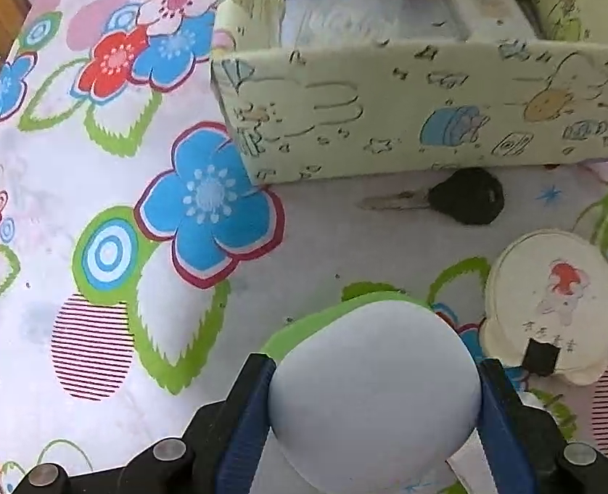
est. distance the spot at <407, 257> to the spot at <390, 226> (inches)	0.7
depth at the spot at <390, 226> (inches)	8.6
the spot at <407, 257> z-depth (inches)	8.4
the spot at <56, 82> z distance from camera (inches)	11.2
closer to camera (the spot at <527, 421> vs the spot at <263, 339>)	spot at <527, 421>
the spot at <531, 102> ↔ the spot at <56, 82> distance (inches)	12.5
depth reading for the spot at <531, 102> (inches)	6.2
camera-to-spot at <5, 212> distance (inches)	9.9
